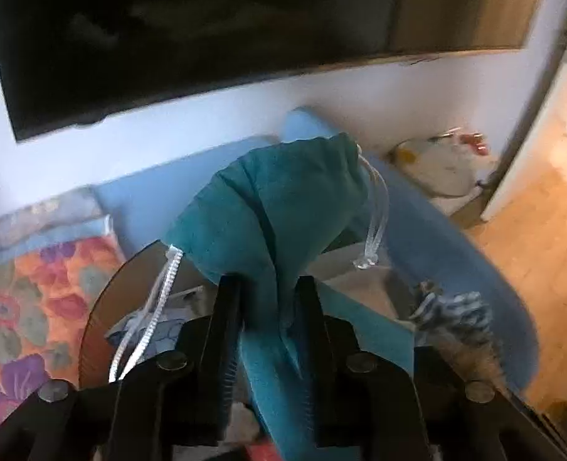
[request] In the actual world, the blue cushion near (456, 245) is how far from the round bin near (105, 303) (cm)? Format: JSON
[reply] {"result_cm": 31.8}
[request] In the actual world, the teal bag near (268, 196) is how far from the point at (503, 262) (cm)? Format: JSON
[reply] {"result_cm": 174.8}
[request] In the actual world, the point at (557, 239) is how far from the point at (111, 177) (cm)? Format: JSON
[reply] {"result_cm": 211.7}
[request] In the actual world, the point at (113, 166) is how far from the point at (74, 93) (cm)? Format: JSON
[reply] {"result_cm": 19.5}
[request] In the actual world, the point at (53, 287) is how far from the point at (36, 185) (cm)? Format: JSON
[reply] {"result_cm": 13.2}
[request] i need the depth for the teal bag near (268, 196)
Use cm. Format: JSON
[reply] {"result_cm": 11.1}
